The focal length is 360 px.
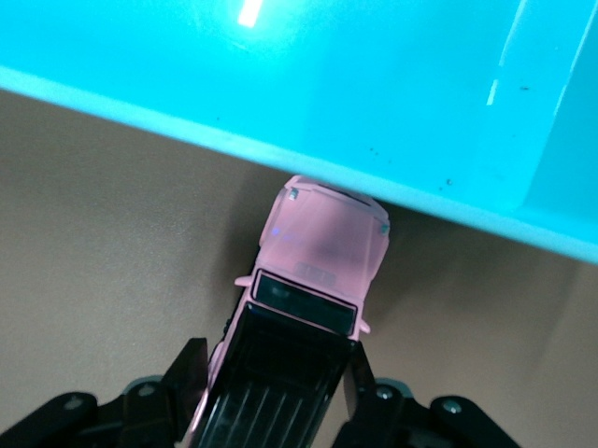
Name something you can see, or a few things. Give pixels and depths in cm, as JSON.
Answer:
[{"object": "turquoise bin", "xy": [392, 103], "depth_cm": 16.5}, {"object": "pink jeep toy", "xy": [313, 279], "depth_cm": 13.6}]

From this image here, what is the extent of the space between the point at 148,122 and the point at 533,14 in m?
0.18

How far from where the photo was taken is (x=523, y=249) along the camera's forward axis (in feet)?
0.57

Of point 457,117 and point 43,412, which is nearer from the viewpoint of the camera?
point 43,412

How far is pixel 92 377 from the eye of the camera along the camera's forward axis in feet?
0.59

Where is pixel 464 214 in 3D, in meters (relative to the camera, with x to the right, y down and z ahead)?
(0.039, -0.003, 0.087)

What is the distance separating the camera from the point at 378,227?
0.14 m

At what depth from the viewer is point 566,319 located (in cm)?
17.8

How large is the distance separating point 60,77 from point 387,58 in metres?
0.15

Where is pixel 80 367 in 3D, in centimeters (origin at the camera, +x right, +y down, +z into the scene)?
(-11.0, 7.1, 17.9)

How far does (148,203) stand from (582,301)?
217 mm

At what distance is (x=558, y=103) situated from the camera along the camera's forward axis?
0.17m

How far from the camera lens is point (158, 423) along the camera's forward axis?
9.3 centimetres

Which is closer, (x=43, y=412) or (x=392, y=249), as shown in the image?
(x=43, y=412)

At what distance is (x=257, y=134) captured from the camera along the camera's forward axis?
166mm

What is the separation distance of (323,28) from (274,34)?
2.2 cm

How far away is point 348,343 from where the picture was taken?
13.2 centimetres
